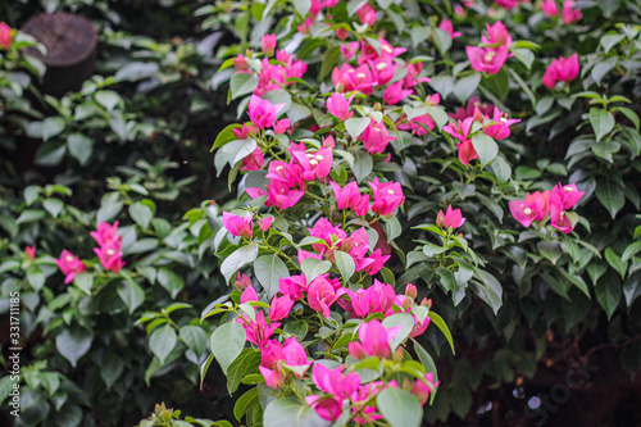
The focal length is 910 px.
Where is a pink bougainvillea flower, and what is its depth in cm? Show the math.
Location: (373, 340)
Endpoints: (350, 353), (401, 326)
Size in pixels = √((401 − 350)² + (353 − 326)²) = 58 px
True size ≈ 5.2 cm
Distance = focal length × true size / size in pixels = 910 × 5.2 / 58 = 81.6 cm
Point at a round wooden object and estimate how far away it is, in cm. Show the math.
Location: (64, 50)
Endpoints: (55, 13), (73, 90)
Size in pixels = √((73 − 55)² + (90 − 13)²) = 79 px
True size ≈ 14.6 cm
Distance = focal length × true size / size in pixels = 910 × 14.6 / 79 = 168.2 cm
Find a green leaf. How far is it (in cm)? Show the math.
Location: (227, 343)
Endpoints: (221, 368), (233, 321)
Size in pixels = √((233 − 221)² + (368 − 321)²) = 49 px
True size ≈ 5.0 cm
Distance = focal length × true size / size in pixels = 910 × 5.0 / 49 = 92.9 cm
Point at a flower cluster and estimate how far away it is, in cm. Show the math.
Location: (548, 207)
Endpoints: (512, 214), (583, 194)
Size in pixels = √((583 − 512)² + (214 − 194)²) = 74 px
True size ≈ 9.0 cm
Distance = focal length × true size / size in pixels = 910 × 9.0 / 74 = 110.7 cm
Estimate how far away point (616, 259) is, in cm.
119.0
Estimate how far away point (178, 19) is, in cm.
192.4
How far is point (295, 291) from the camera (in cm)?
97.2
